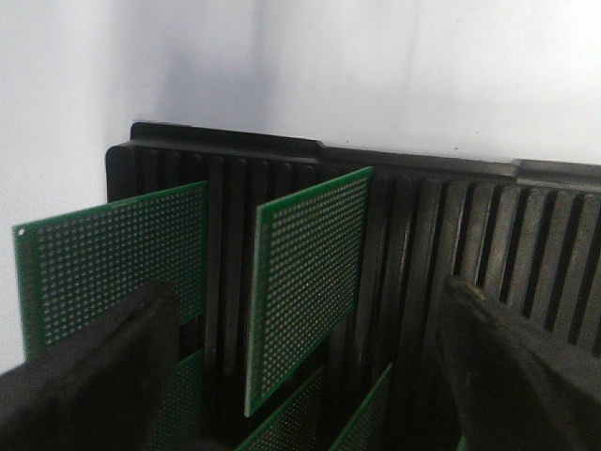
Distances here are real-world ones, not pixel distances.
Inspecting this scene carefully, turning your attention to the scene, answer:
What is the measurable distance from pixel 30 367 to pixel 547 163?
0.650ft

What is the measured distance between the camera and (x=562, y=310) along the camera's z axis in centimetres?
17.6

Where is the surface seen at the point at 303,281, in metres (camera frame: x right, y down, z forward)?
(0.001, 0.024, 0.143)

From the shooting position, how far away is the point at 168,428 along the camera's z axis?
19.5 centimetres

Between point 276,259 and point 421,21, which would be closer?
point 276,259

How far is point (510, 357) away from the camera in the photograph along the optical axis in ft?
0.264

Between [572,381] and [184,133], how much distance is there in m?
0.190

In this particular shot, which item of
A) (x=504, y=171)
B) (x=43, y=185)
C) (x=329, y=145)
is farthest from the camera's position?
(x=43, y=185)

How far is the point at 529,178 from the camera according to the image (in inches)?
7.30

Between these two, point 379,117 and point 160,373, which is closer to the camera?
point 160,373

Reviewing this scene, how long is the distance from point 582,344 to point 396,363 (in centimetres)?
7.1

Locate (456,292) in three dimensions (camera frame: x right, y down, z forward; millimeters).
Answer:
(35, 20, 104)

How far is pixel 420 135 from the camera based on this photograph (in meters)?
0.206

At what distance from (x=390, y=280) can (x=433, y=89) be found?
8.5 centimetres

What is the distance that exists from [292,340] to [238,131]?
4.41 inches

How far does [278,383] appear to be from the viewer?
13.9 centimetres

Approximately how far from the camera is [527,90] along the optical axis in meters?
0.196

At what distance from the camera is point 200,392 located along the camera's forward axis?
0.211 m

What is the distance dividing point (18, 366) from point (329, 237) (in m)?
0.100

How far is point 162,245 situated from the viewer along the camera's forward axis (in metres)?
0.174

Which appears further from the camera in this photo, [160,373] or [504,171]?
[504,171]

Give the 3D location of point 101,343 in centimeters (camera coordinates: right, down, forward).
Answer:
(-3.5, 2.4, 8.0)

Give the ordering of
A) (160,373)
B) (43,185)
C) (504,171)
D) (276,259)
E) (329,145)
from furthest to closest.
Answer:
(43,185), (329,145), (504,171), (276,259), (160,373)
